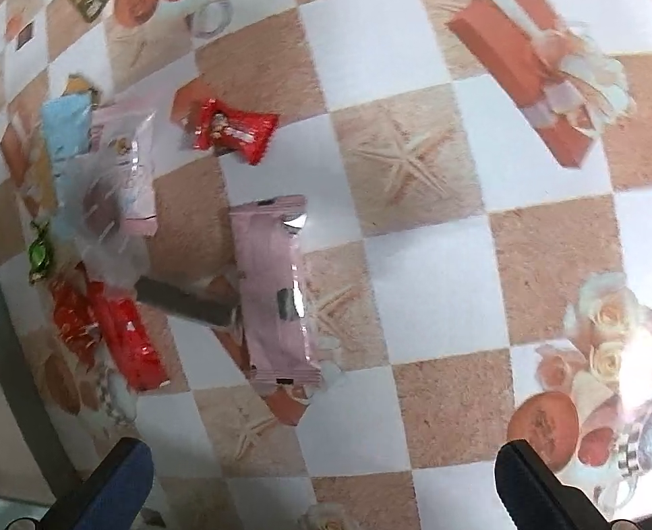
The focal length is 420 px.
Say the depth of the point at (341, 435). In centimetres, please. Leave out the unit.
20.2
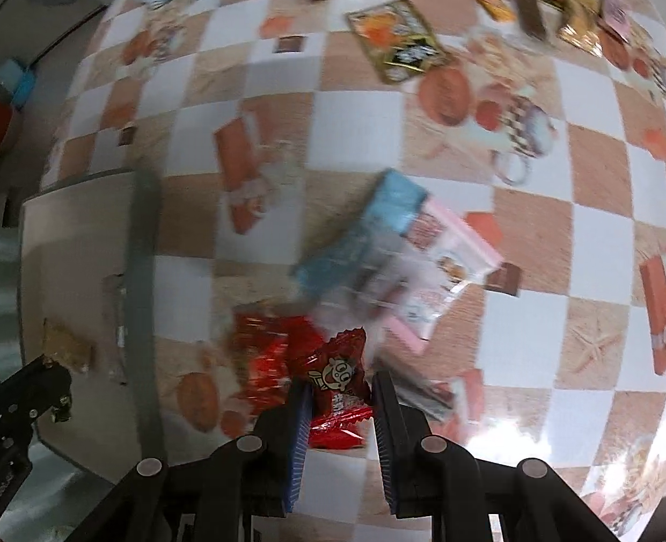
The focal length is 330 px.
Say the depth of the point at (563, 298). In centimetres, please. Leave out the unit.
18.1
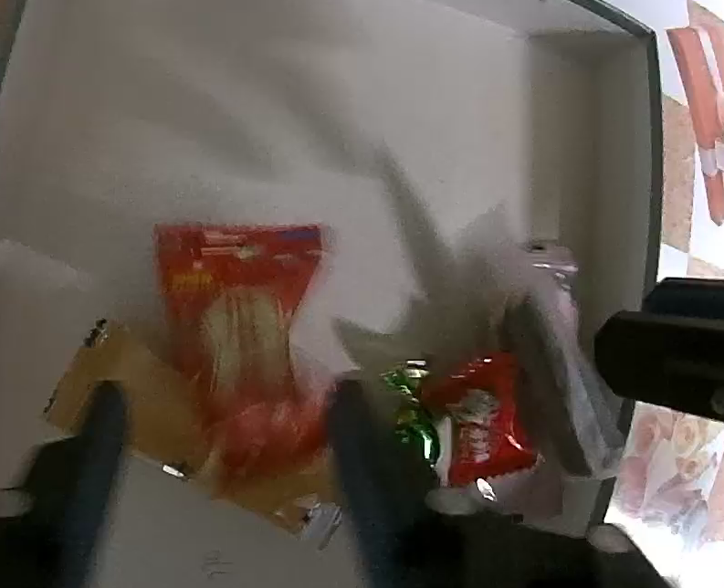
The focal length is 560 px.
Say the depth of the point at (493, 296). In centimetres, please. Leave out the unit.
18.3
